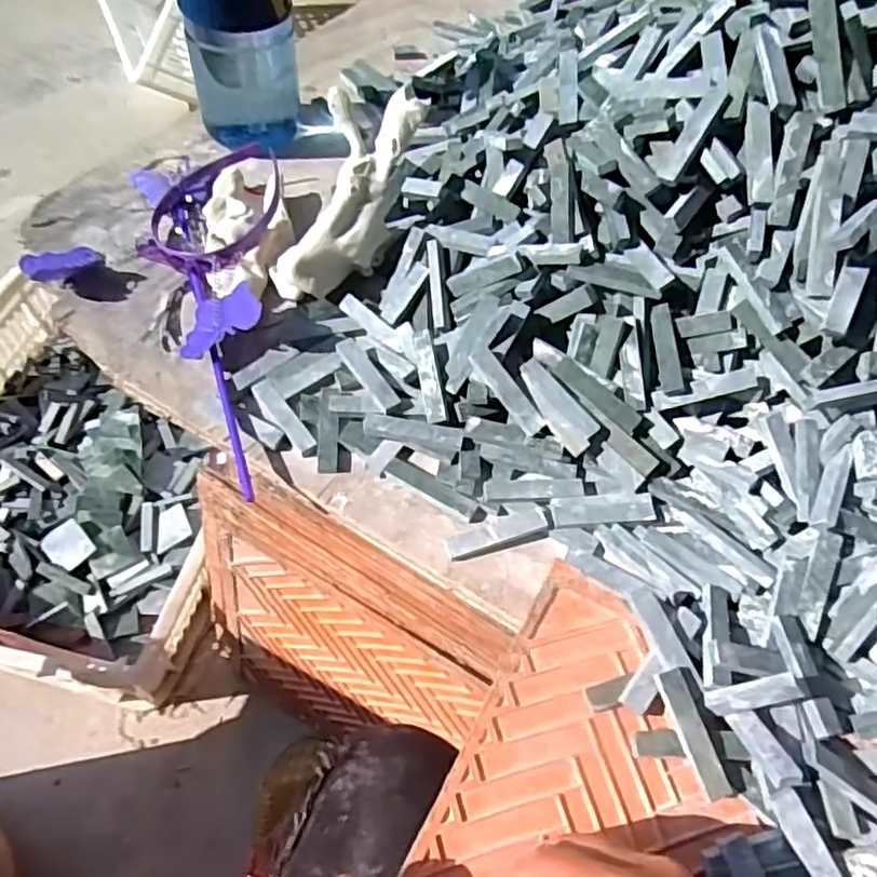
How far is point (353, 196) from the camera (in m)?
0.448
